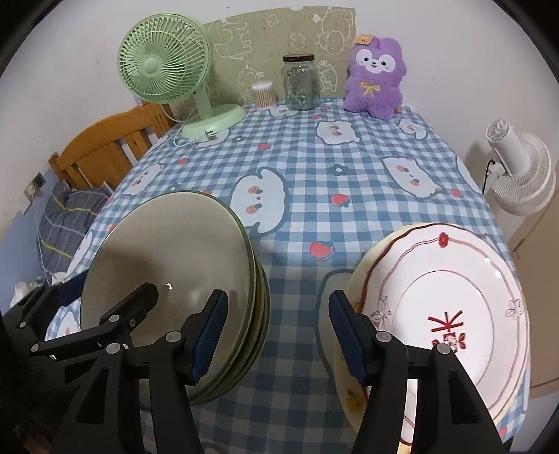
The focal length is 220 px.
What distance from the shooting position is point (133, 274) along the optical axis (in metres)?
0.138

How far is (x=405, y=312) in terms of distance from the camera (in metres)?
0.135

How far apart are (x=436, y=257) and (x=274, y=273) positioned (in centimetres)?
14.9

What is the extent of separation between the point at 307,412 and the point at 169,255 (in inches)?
6.44

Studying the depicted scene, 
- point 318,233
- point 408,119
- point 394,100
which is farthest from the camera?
point 408,119

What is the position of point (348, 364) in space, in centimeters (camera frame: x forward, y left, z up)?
(7.6, -2.9, -5.2)

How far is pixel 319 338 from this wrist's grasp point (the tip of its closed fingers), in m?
0.065

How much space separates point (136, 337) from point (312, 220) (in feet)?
0.673

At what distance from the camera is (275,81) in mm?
457

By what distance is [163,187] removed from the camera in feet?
1.075

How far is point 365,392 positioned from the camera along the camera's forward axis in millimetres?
94

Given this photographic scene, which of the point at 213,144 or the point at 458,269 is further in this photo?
the point at 213,144

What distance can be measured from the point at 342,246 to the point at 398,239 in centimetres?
7.2

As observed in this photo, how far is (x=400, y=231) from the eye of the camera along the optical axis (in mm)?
163

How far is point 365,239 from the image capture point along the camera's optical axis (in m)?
0.212

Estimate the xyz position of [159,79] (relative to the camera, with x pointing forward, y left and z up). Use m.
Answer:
(0.277, 0.224, 0.305)

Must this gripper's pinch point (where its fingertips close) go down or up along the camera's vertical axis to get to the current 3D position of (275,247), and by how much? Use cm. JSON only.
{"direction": "up", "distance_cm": 2.9}

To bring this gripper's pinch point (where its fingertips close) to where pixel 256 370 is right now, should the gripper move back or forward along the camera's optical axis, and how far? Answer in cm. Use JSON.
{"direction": "forward", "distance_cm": 2.4}

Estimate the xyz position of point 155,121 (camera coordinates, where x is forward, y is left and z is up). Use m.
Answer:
(0.524, 0.385, 0.377)

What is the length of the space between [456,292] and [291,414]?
17.0 cm

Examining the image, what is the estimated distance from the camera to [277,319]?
178mm

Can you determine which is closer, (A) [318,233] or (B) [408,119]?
(A) [318,233]

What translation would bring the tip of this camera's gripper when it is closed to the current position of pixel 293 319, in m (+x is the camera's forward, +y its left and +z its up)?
(0.046, -0.012, -0.032)

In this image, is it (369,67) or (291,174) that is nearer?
(291,174)

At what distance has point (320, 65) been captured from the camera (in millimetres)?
402

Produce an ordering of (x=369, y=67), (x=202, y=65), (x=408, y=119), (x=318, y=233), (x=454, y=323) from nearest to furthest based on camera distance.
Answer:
(x=454, y=323) → (x=318, y=233) → (x=202, y=65) → (x=369, y=67) → (x=408, y=119)

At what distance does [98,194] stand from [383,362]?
43.73 inches
